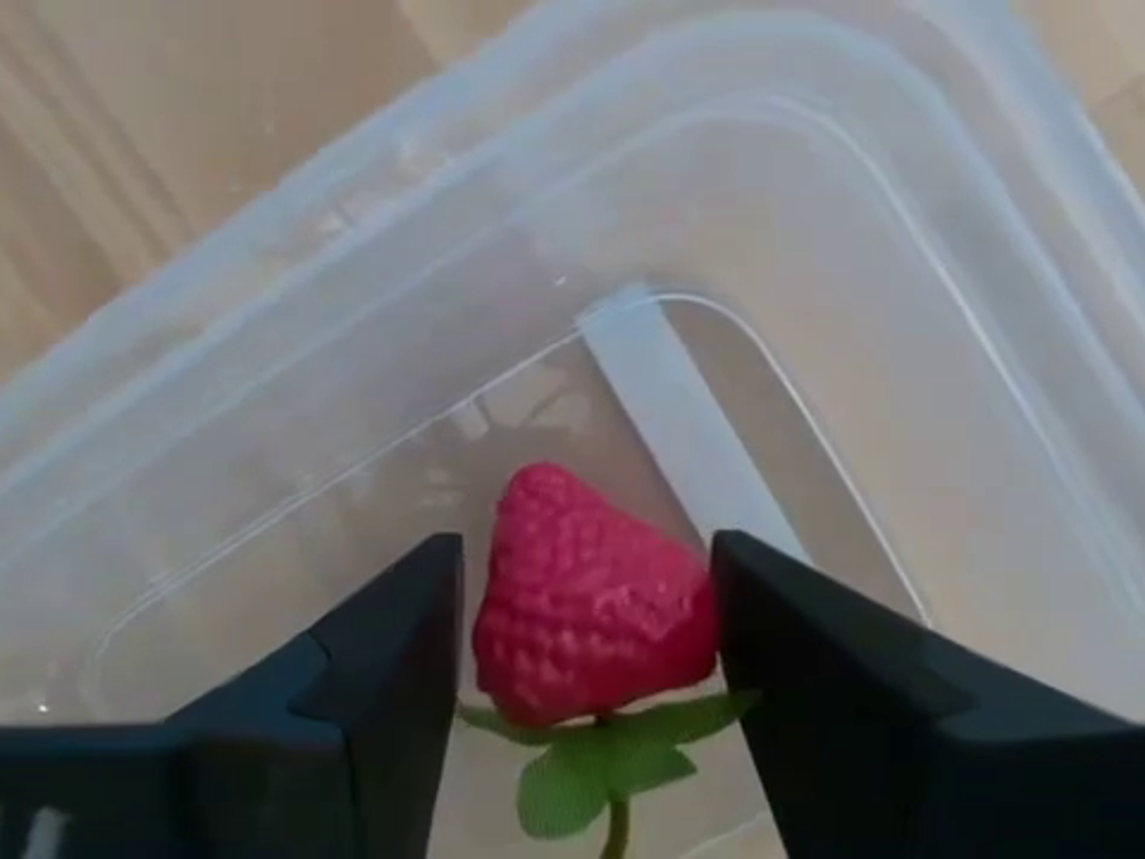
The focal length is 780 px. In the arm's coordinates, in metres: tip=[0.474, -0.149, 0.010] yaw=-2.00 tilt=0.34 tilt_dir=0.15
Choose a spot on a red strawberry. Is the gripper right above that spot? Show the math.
Red strawberry: pixel (595, 635)
Spot straight below the gripper: (590, 568)
Offset right in the image ≈ 0.002 m
Offset up in the image ≈ -0.005 m
Image right, in the arm's axes = (cos(yaw), sin(yaw)) = (cos(-2.00), sin(-2.00)) = (-0.416, -0.909)
Image up, in the arm's axes = (-sin(yaw), cos(yaw)) = (0.909, -0.416)
Move = offset right × image right + offset up × image up = 0.002 × (-0.416, -0.909) + (-0.005) × (0.909, -0.416) = (-0.005, 0.000) m
Target = tip + move = (0.474, -0.149) + (-0.005, 0.000) = (0.469, -0.149) m
Length of the move = √((-0.005)² + 0.000²) = 0.005 m
Lined up (within 0.02 m)? 0.005 < 0.02, so yes
